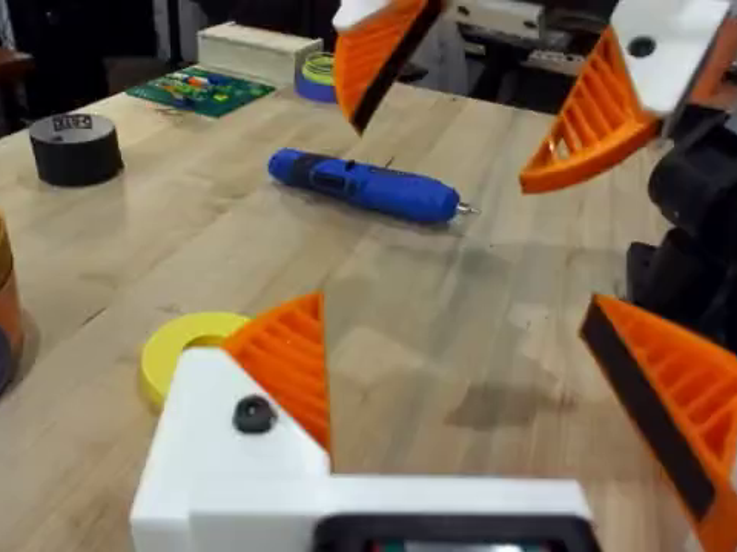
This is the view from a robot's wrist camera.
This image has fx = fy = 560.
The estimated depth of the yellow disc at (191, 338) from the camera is 377 millimetres.
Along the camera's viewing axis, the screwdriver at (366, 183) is 567 millimetres out.
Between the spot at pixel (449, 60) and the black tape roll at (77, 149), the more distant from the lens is the spot at pixel (449, 60).
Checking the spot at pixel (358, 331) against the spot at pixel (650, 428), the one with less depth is the spot at pixel (650, 428).
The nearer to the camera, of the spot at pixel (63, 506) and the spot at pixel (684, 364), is the spot at pixel (684, 364).
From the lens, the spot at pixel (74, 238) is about 481 millimetres away.
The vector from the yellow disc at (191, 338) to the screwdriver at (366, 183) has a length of 263 millimetres.
